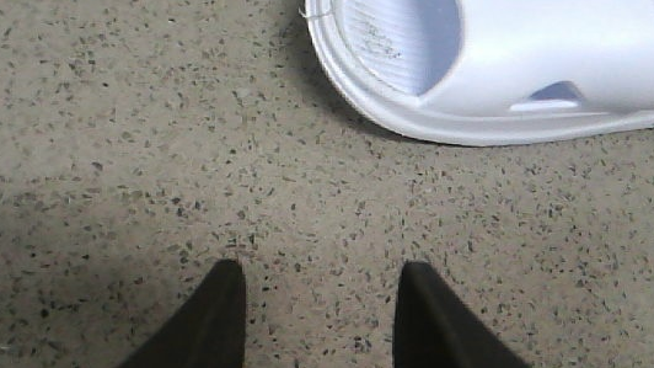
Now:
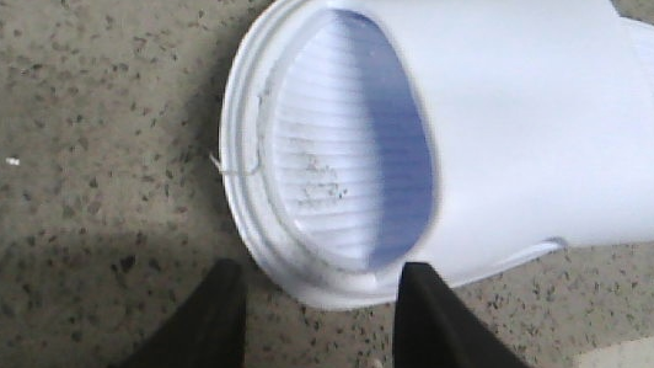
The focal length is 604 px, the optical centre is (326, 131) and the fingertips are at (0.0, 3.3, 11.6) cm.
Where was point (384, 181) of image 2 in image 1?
[428, 50]
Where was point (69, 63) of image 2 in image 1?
out of view
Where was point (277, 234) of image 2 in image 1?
[343, 52]
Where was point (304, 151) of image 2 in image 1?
[366, 21]
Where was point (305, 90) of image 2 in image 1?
out of view
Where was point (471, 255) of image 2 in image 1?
[493, 82]
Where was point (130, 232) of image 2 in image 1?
[246, 74]
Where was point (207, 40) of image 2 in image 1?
out of view
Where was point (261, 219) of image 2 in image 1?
[332, 43]
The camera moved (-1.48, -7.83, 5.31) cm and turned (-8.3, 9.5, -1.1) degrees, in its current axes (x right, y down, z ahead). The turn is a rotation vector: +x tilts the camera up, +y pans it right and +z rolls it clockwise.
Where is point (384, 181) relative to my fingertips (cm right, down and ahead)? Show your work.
Match in image 1: (428, 50)
Lens distortion: small
Without the rotation = (428, 50) rotated by (8.3, -9.5, 1.1) degrees = (331, -39)
Parallax in y = -39 - 181 = -220 px
Pixels from centre = -39 - 131 = -170 px
Depth = (focal length * move down - pixels from centre * move ahead) / parallax = (604 * (-7.83) - (-170) * 5.31) / (-220) = (-4729.32 - (-902.7)) / (-220) = -3826.62 / (-220) = 17.4 cm
Right of the camera = (x - centre x) * depth / focal length = (384 - 326) * 17.4 / 604 = 1.7 cm
Down from the camera = (y - centre y) * depth / focal length = (181 - 131) * 17.4 / 604 = 1.4 cm
From the fingertips = (right, down, depth) - fingertips = (1.7, 1.4, 17.4) - (0.0, 3.3, 11.6) = (1.7, -1.9, 5.8) cm
Between the fingers? no
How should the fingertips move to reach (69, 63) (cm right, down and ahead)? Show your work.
Match in image 1: out of view, so can't triangulate
Depth by eye: about 15.9 cm
Right of the camera = (x - centre x) * depth / focal length = (69 - 326) * 15.9 / 604 = -6.8 cm
Down from the camera = (y - centre y) * depth / focal length = (63 - 131) * 15.9 / 604 = -1.8 cm
From the fingertips = (right, down, depth) - fingertips = (-6.8, -1.8, 15.9) - (0.0, 3.3, 11.6) = (-6.8, -5.1, 4.3) cm
Between the fingers? no
